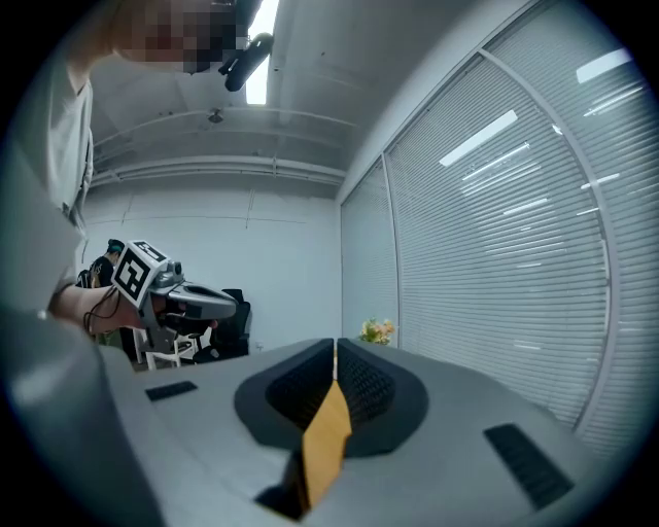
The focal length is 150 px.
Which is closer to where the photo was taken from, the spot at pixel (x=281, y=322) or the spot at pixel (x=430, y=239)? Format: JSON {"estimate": "spot at pixel (x=430, y=239)"}
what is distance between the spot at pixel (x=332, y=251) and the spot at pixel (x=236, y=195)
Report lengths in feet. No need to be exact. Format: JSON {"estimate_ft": 6}
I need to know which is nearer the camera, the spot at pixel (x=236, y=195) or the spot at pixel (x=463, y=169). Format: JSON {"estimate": "spot at pixel (x=463, y=169)"}
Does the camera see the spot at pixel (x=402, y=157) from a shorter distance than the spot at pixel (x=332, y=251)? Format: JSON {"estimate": true}
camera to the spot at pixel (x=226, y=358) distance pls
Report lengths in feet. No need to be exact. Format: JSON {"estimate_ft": 4}
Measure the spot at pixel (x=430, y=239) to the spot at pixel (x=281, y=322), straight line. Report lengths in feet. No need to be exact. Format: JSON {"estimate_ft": 6}
